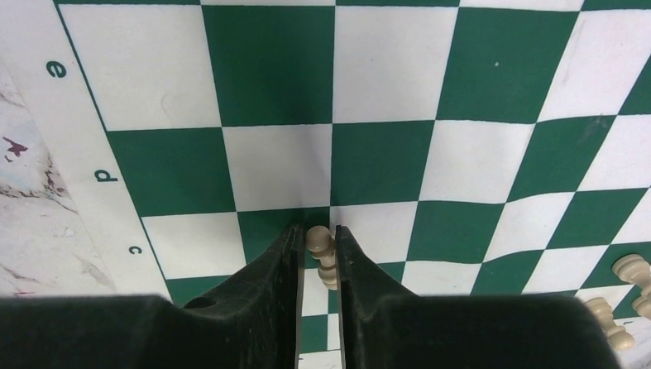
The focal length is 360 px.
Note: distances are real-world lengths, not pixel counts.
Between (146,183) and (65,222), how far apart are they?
0.129ft

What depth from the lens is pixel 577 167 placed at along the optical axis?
0.148 metres

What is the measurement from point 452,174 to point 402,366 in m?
0.122

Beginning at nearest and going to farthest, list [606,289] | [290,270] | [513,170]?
[290,270], [513,170], [606,289]

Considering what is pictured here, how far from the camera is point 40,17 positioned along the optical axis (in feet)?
0.316

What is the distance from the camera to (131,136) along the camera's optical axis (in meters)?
0.119

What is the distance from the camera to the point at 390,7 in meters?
0.103

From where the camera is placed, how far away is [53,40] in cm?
10.0

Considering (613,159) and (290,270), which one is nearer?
(290,270)

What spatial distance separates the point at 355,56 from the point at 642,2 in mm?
92

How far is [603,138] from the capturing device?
0.140m

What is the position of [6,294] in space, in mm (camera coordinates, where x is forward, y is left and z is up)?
(158, 140, -48)

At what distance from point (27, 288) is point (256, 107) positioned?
13.4 centimetres

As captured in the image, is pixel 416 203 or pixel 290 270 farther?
pixel 416 203

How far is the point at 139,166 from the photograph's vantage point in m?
0.126

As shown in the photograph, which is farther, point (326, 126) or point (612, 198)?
point (612, 198)

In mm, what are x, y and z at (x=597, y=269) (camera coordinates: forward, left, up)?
(194, -151, -47)

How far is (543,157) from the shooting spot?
142 mm

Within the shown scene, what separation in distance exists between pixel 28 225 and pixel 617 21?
21.9 cm

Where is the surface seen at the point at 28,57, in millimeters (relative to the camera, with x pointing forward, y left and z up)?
(102, 84, 36)

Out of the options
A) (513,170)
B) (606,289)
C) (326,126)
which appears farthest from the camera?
(606,289)

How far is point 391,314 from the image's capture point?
3.4cm

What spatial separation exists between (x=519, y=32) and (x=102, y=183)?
14.9 cm
